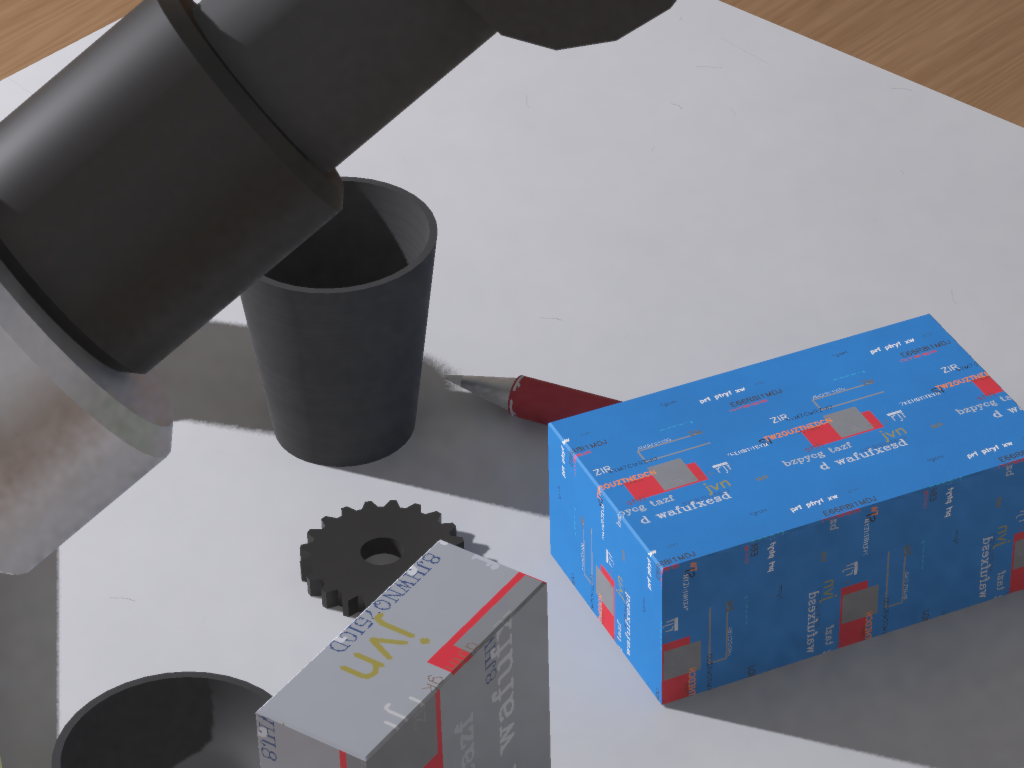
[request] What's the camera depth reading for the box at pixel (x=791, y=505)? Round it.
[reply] approx. 1.2 m
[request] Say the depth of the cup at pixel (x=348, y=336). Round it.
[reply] approx. 1.3 m
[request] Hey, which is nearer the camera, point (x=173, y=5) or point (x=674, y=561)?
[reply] point (x=173, y=5)
